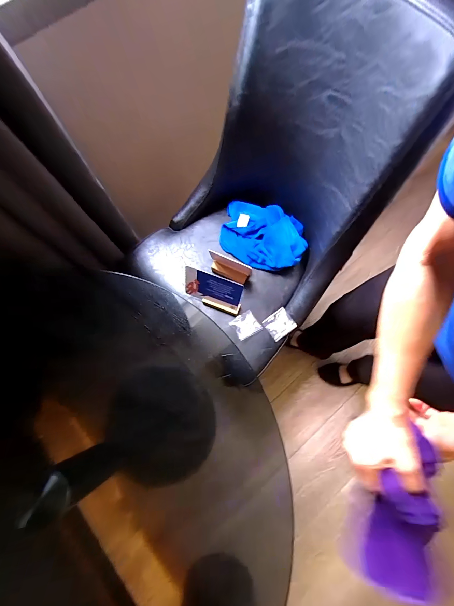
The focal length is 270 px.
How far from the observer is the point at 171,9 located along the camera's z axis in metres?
0.69

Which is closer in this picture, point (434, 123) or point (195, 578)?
point (434, 123)

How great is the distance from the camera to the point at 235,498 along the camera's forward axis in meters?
1.06

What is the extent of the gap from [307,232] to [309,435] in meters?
0.80

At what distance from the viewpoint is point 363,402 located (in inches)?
43.04

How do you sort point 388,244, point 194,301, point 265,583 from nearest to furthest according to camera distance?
point 194,301 < point 265,583 < point 388,244

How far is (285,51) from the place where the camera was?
48.4 cm

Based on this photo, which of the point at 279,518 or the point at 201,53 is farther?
the point at 279,518

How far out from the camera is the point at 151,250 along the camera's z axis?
0.77m

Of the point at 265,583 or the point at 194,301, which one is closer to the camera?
the point at 194,301

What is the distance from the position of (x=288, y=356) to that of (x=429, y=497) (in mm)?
773

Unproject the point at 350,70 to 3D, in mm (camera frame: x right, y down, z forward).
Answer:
(208, -392, 453)

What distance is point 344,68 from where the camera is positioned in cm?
45.7

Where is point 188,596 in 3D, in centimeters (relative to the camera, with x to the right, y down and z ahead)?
(-12.9, 98.9, 90.2)

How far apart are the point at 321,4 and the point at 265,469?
4.388ft

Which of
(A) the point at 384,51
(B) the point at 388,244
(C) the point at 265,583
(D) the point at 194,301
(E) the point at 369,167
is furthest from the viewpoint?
(B) the point at 388,244

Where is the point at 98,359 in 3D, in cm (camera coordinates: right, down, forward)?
(-51.7, 22.7, 108.1)

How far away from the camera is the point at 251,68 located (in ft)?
1.73

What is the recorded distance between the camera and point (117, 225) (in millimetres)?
758

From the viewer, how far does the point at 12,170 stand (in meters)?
0.46

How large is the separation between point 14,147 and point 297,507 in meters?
1.30

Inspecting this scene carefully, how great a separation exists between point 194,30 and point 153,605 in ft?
6.10

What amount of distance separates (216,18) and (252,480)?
5.312ft
